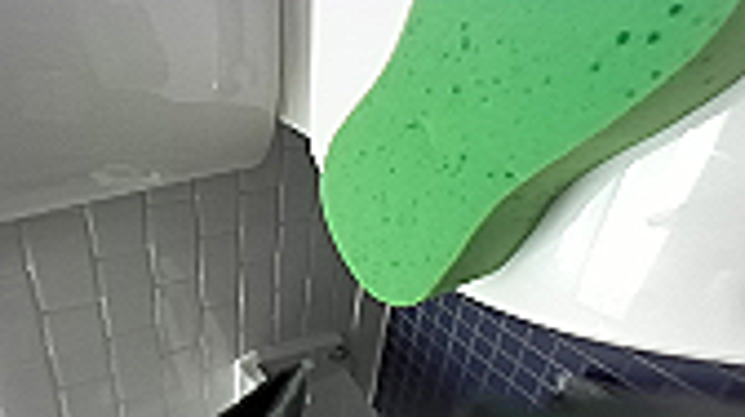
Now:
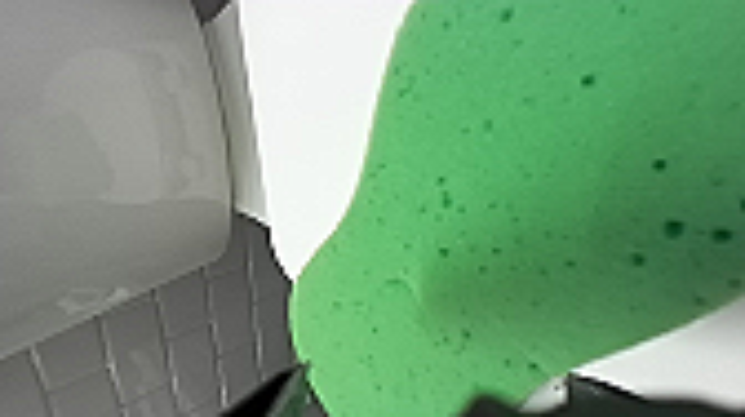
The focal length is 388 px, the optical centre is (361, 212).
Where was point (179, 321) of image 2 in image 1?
[212, 224]
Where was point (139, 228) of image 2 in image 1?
[195, 118]
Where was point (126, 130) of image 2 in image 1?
[196, 25]
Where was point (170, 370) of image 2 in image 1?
[199, 266]
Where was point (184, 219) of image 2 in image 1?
[233, 119]
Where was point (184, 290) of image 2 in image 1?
[220, 197]
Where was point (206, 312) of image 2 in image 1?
[236, 222]
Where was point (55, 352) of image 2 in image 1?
[107, 226]
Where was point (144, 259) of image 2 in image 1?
[194, 148]
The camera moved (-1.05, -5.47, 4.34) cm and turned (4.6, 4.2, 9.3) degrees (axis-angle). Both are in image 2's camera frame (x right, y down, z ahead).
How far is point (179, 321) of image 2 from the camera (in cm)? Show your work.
Same point in image 1: (212, 224)
Lens distortion: small
Without the rotation = (212, 224) rotated by (-4.6, -4.2, -9.3) degrees = (184, 283)
Parallax in y = 283 − 321 = -38 px
Pixels from centre = 283 − 212 = 71 px
Depth = (focal length × move down − pixels from centre × move ahead) / parallax = (388 × (-5.47) − 71 × 4.34) / (-38) = (-2122.36 − 308.14) / (-38) = -2430.5 / (-38) = 64.0 cm
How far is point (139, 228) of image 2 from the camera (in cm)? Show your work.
Same point in image 1: (195, 118)
Lens distortion: small
Without the rotation = (195, 118) rotated by (-4.6, -4.2, -9.3) degrees = (152, 178)
Parallax in y = 178 − 228 = -50 px
Pixels from centre = 178 − 212 = -34 px
Depth = (focal length × move down − pixels from centre × move ahead) / parallax = (388 × (-5.47) − (-34) × 4.34) / (-50) = (-2122.36 − (-147.56)) / (-50) = -1974.8 / (-50) = 39.5 cm
